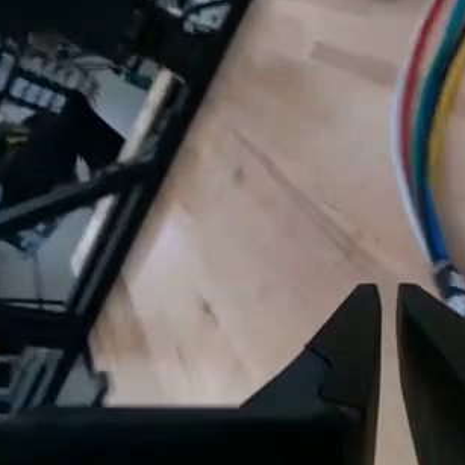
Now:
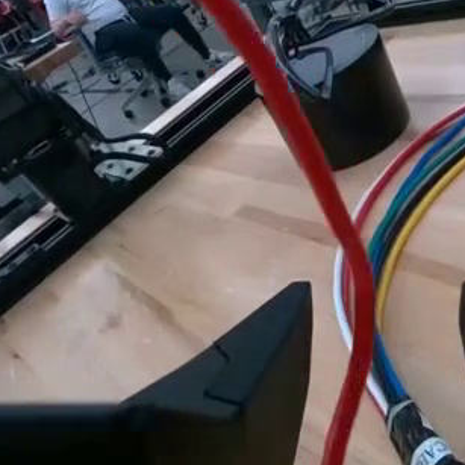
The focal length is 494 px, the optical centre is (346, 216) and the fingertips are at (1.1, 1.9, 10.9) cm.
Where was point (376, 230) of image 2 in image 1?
[431, 66]
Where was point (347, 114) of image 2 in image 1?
out of view
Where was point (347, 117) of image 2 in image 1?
out of view
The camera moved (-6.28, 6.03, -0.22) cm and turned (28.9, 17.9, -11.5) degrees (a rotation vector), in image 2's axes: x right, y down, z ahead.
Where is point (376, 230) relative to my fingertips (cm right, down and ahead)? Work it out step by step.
Same point in image 1: (431, 66)
Lens distortion: small
Corrected for the turn = (431, 66) rotated by (-28.9, -17.9, 11.5) degrees = (275, 325)
Disparity in x = 275 - 376 = -101 px
Pixels from centre = 275 - 346 = -71 px
Depth = (focal length * move right - pixels from centre * move ahead) / disparity = (494 * (-6.28) - (-71) * (-0.22)) / (-101) = (-3102.32 - 15.62) / (-101) = -3117.94 / (-101) = 30.9 cm
Right of the camera = (x - centre x) * depth / focal length = (376 - 346) * 30.9 / 494 = 1.9 cm
Down from the camera = (y - centre y) * depth / focal length = (230 - 216) * 30.9 / 494 = 0.9 cm
From the fingertips = (right, down, depth) - fingertips = (1.9, 0.9, 30.9) - (1.1, 1.9, 10.9) = (0.8, -1.0, 20.0) cm
Would the fingertips close on that exact spot? no
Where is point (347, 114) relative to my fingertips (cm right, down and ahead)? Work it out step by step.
Same point in image 1: out of view, so can't triangulate
Depth ~ 35.7 cm
Right of the camera = (x - centre x) * depth / focal length = (347 - 346) * 35.7 / 494 = 0.1 cm
Down from the camera = (y - centre y) * depth / focal length = (114 - 216) * 35.7 / 494 = -7.4 cm
From the fingertips = (right, down, depth) - fingertips = (0.1, -7.4, 35.7) - (1.1, 1.9, 10.9) = (-1.0, -9.3, 24.8) cm
Would the fingertips close on that exact spot? no
